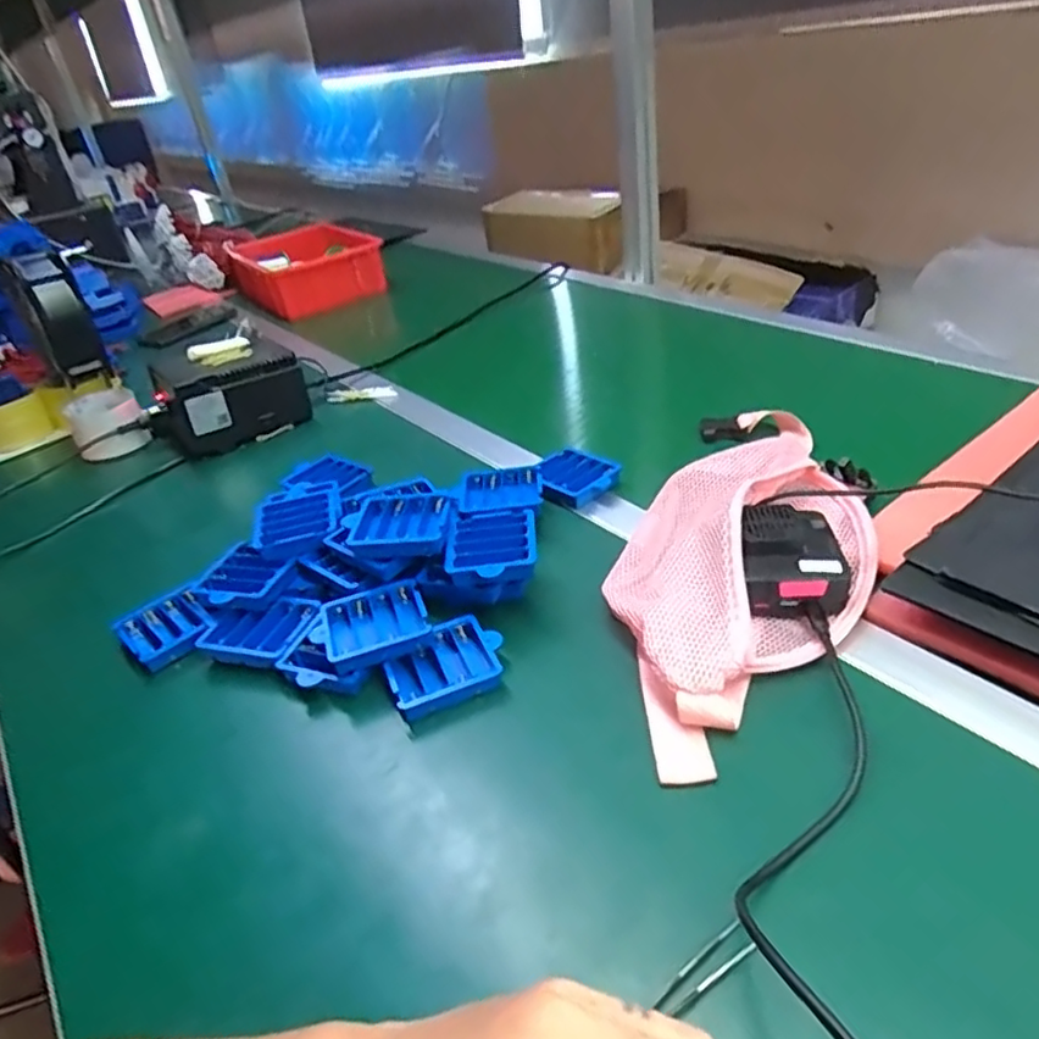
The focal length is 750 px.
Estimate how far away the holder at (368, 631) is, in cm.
51.8
